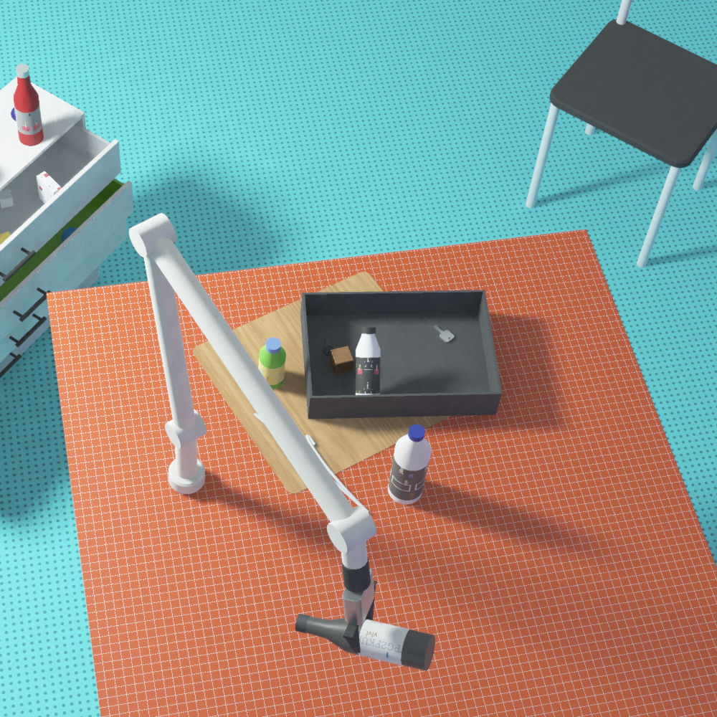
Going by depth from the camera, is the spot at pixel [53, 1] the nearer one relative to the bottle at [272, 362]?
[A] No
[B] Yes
[A] No
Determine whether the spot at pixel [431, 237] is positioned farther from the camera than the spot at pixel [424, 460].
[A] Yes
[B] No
[A] Yes
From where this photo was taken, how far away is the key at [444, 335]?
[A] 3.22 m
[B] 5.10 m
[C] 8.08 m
[A] 3.22 m
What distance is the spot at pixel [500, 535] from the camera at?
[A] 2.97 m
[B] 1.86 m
[A] 2.97 m
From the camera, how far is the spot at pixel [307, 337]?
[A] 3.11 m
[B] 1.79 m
[A] 3.11 m
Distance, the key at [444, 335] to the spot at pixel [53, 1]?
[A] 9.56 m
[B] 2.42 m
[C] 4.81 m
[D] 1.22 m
[B] 2.42 m
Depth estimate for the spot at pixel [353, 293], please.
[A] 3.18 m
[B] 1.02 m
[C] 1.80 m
[A] 3.18 m
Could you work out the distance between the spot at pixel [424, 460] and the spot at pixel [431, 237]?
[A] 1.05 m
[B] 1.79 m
[B] 1.79 m
